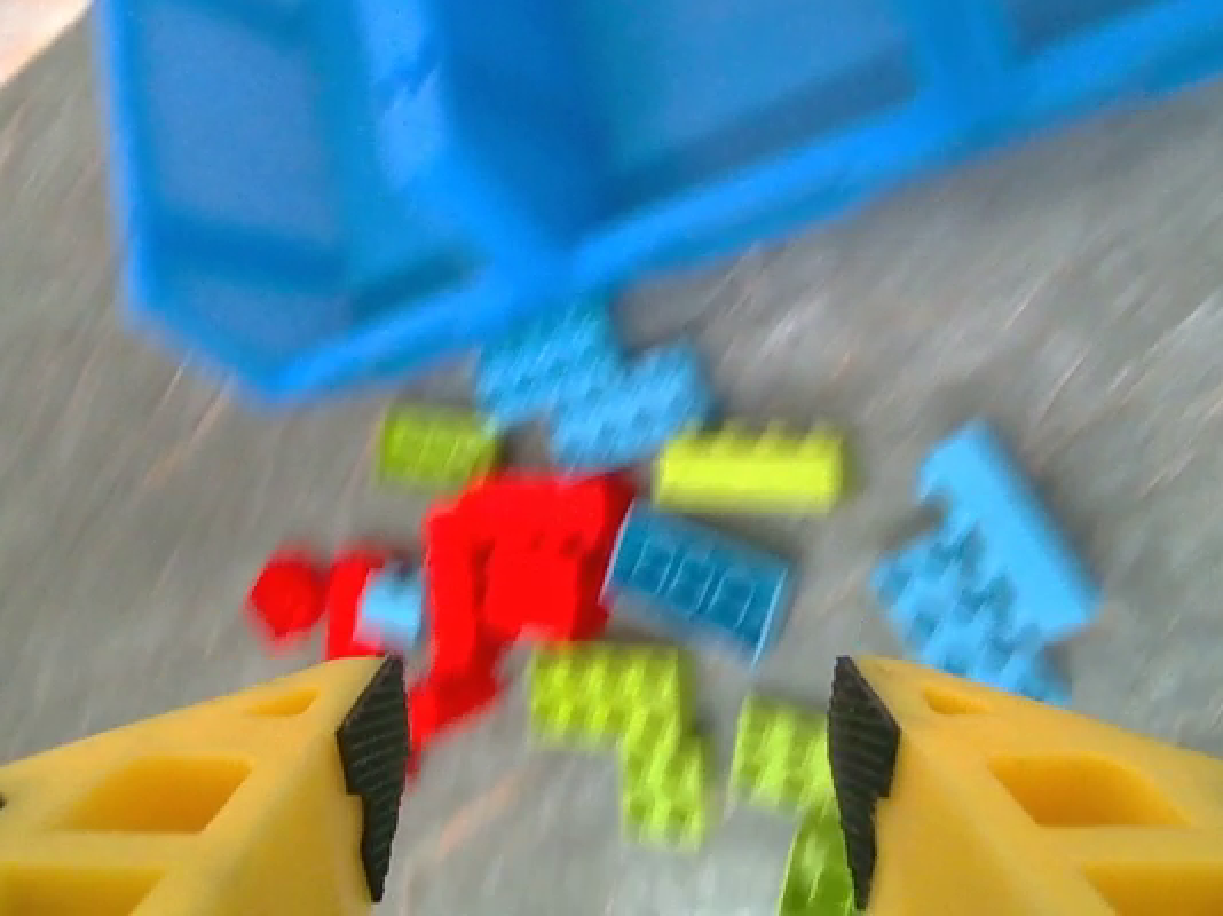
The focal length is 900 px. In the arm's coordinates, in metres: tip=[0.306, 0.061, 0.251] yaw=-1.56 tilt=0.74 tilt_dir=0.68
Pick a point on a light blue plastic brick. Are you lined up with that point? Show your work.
Light blue plastic brick: pixel (679, 573)
Spot straight below the gripper: (958, 534)
Gap right in the image ≈ -0.097 m
Gap up in the image ≈ -0.017 m
Image right, in the arm's axes = (cos(yaw), sin(yaw)) = (cos(-1.56), sin(-1.56)) = (0.011, -1.000)
Image up, in the arm's axes = (-sin(yaw), cos(yaw)) = (1.000, 0.011)
Move = gap right × image right + gap up × image up = -0.097 × (0.011, -1.000) + (-0.017) × (1.000, 0.011) = (-0.018, 0.097) m
Target = tip + move = (0.306, 0.061) + (-0.018, 0.097) = (0.288, 0.158) m
Length of the move = √((-0.018)² + 0.097²) = 0.099 m
Lined up (within 0.02 m)? 0.099 ≥ 0.02, so no
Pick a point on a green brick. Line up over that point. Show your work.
Green brick: pixel (434, 447)
Spot straight below the gripper: (958, 534)
Gap right in the image ≈ -0.218 m
Gap up in the image ≈ 0.029 m
Image right, in the arm's axes = (cos(yaw), sin(yaw)) = (cos(-1.56), sin(-1.56)) = (0.011, -1.000)
Image up, in the arm's axes = (-sin(yaw), cos(yaw)) = (1.000, 0.011)
Move = gap right × image right + gap up × image up = -0.218 × (0.011, -1.000) + 0.029 × (1.000, 0.011) = (0.027, 0.218) m
Target = tip + move = (0.306, 0.061) + (0.027, 0.218) = (0.333, 0.279) m
Length of the move = √(0.027² + 0.218²) = 0.220 m
Already lined up (within 0.02 m)? 0.220 ≥ 0.02, so no
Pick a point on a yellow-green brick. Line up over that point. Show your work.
Yellow-green brick: pixel (775, 470)
Spot straight below the gripper: (958, 534)
Gap right in the image ≈ -0.057 m
Gap up in the image ≈ 0.021 m
Image right, in the arm's axes = (cos(yaw), sin(yaw)) = (cos(-1.56), sin(-1.56)) = (0.011, -1.000)
Image up, in the arm's axes = (-sin(yaw), cos(yaw)) = (1.000, 0.011)
Move = gap right × image right + gap up × image up = -0.057 × (0.011, -1.000) + 0.021 × (1.000, 0.011) = (0.020, 0.057) m
Target = tip + move = (0.306, 0.061) + (0.020, 0.057) = (0.326, 0.118) m
Length of the move = √(0.020² + 0.057²) = 0.060 m
Already lined up (within 0.02 m)? 0.060 ≥ 0.02, so no
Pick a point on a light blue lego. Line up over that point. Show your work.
Light blue lego: pixel (392, 605)
Spot straight below the gripper: (958, 534)
Gap right in the image ≈ -0.223 m
Gap up in the image ≈ -0.037 m
Image right, in the arm's axes = (cos(yaw), sin(yaw)) = (cos(-1.56), sin(-1.56)) = (0.011, -1.000)
Image up, in the arm's axes = (-sin(yaw), cos(yaw)) = (1.000, 0.011)
Move = gap right × image right + gap up × image up = -0.223 × (0.011, -1.000) + (-0.037) × (1.000, 0.011) = (-0.039, 0.223) m
Target = tip + move = (0.306, 0.061) + (-0.039, 0.223) = (0.267, 0.284) m
Length of the move = √((-0.039)² + 0.223²) = 0.226 m
Already lined up (within 0.02 m)? 0.226 ≥ 0.02, so no
